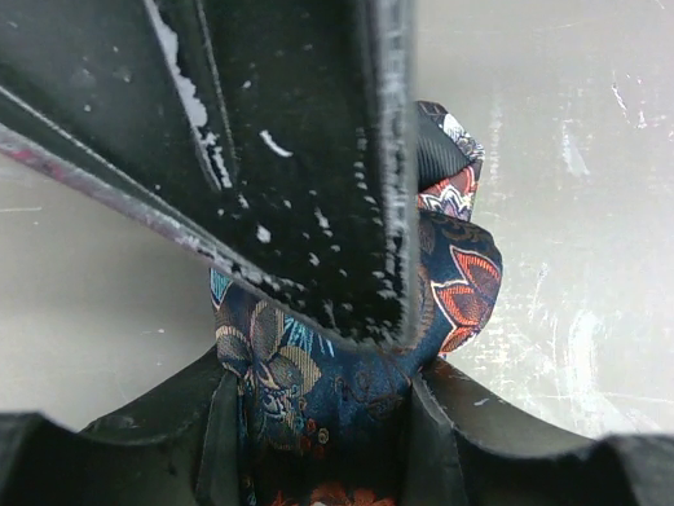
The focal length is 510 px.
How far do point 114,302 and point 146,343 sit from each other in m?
0.017

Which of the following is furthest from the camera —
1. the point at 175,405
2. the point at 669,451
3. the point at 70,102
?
the point at 175,405

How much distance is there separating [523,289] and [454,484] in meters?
0.106

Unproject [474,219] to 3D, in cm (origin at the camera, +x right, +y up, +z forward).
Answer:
(4.2, 1.0, 15.6)

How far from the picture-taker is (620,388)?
15.4cm

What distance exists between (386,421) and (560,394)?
84 millimetres

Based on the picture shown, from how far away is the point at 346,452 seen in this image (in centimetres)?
9.6

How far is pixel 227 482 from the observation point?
0.281 feet

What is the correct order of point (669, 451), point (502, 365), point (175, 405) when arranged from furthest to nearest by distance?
point (502, 365) → point (175, 405) → point (669, 451)

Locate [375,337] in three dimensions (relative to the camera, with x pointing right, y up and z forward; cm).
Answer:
(0.6, -1.3, 7.9)

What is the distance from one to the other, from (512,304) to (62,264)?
141 mm

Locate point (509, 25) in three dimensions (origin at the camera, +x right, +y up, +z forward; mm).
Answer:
(53, 70, 158)

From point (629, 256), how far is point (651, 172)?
0.087 feet

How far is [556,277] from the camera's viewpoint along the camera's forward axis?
6.13 inches

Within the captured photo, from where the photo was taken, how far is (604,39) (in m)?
0.158

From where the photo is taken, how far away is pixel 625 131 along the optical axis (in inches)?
6.19

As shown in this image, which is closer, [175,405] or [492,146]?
[175,405]

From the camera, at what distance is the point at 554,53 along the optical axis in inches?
6.22

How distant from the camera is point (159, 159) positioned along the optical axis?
0.062 metres

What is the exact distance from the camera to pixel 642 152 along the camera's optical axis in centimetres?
15.7

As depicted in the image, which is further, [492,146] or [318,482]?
[492,146]

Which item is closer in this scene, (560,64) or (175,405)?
(175,405)

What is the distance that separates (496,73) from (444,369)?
0.330 ft
